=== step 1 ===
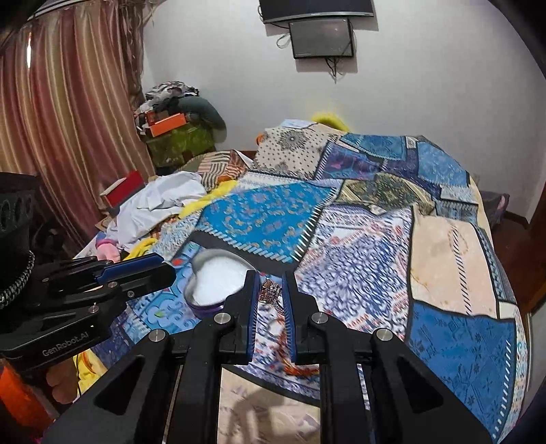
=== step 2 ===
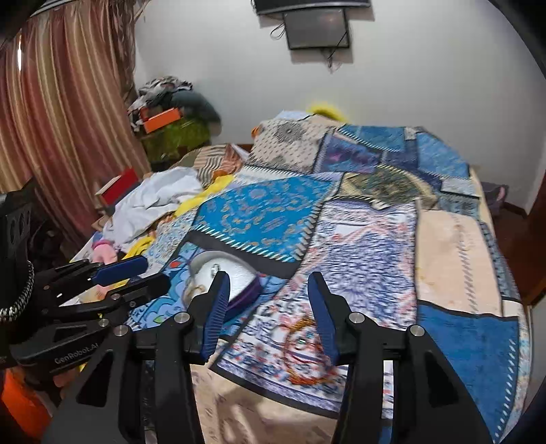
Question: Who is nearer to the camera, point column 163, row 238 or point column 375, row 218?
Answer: point column 375, row 218

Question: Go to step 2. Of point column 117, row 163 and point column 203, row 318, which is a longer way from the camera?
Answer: point column 117, row 163

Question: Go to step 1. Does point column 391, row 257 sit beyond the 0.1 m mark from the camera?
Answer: Yes

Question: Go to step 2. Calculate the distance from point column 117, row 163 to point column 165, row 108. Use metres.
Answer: 0.634

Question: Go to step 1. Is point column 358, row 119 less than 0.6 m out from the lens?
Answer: No

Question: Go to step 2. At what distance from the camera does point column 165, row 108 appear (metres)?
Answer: 1.287

